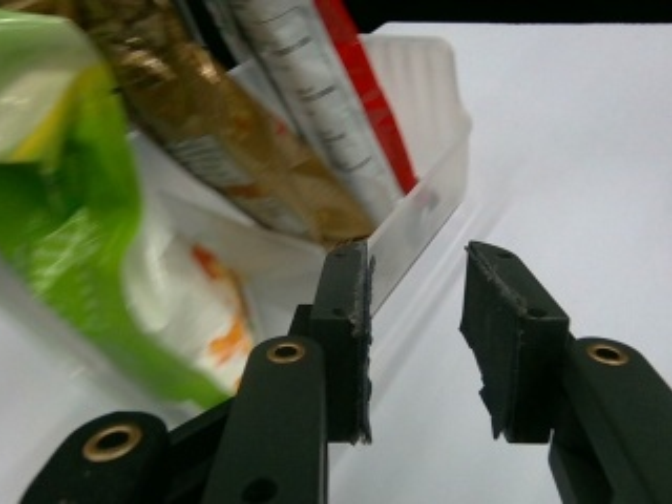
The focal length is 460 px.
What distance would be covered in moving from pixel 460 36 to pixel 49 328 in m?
0.455

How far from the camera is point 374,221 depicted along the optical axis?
230 millimetres

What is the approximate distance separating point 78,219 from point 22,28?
0.061 m

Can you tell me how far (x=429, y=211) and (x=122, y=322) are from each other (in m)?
0.160

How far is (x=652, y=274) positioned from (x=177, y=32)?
0.763ft

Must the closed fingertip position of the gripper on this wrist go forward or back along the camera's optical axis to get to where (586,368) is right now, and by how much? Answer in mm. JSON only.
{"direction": "back", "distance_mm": 48}

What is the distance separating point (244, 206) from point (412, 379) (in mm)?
109

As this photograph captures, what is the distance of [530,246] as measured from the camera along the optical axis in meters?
0.248

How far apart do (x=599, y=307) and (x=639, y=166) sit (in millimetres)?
118

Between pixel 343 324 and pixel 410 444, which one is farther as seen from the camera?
pixel 410 444

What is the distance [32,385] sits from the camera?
0.899ft

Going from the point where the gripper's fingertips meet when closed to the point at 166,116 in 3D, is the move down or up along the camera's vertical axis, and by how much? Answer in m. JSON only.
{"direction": "up", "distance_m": 0.053}

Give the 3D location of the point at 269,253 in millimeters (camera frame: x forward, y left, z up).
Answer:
(226, 31, -1)

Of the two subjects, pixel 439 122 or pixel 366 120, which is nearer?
pixel 366 120

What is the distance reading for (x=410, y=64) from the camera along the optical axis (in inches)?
10.22

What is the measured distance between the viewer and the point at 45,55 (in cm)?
13.6

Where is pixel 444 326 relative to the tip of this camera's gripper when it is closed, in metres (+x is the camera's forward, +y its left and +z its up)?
(0.114, -0.035, -0.030)

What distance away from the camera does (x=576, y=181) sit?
0.904ft

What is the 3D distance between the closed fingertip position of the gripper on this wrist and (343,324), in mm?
41

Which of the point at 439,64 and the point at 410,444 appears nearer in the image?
the point at 410,444

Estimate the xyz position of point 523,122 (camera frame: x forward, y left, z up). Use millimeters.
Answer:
(335, -144, 99)

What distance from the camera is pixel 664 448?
4.9cm

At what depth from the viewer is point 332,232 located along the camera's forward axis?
0.211 meters

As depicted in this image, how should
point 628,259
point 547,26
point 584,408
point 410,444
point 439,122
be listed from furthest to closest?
point 547,26
point 439,122
point 628,259
point 410,444
point 584,408

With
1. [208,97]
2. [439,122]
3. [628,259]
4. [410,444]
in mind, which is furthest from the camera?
[439,122]

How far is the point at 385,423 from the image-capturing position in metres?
0.200

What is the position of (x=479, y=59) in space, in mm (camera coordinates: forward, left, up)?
(425, -138, 184)
